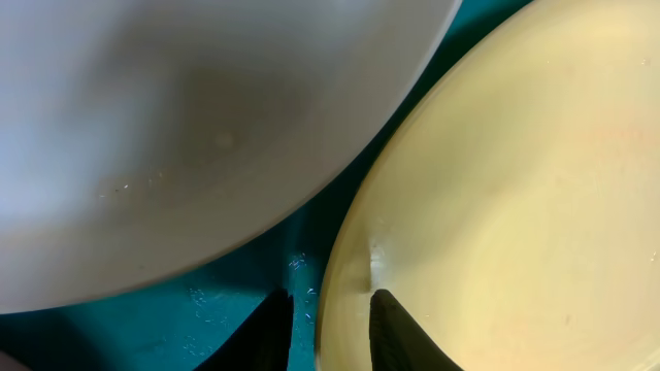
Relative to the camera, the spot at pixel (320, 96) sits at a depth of 81 mm.
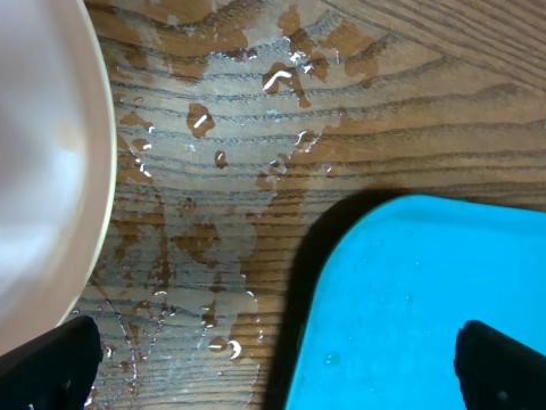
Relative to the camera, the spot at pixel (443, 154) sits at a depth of 190 mm.
